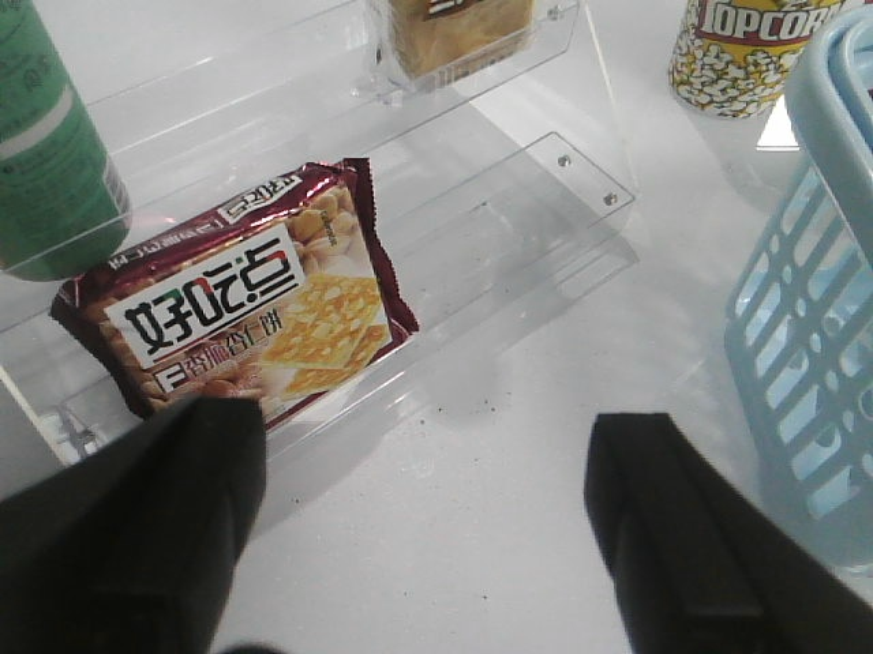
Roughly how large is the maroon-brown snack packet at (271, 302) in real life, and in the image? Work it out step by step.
Real size ≈ 13.6 cm
Endpoints: (115, 379), (382, 249)
Size in pixels = √((382 − 115)² + (379 − 249)²) = 297 px
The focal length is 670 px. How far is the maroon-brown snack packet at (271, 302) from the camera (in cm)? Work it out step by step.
Depth = focal length × real size / size in pixels = 670 × 13.6 / 297 = 30.7 cm
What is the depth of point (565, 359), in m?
0.403
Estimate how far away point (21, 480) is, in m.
0.351
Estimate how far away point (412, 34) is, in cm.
33.5
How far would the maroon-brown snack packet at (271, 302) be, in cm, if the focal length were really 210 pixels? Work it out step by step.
Depth = focal length × real size / size in pixels = 210 × 13.6 / 297 = 9.6 cm
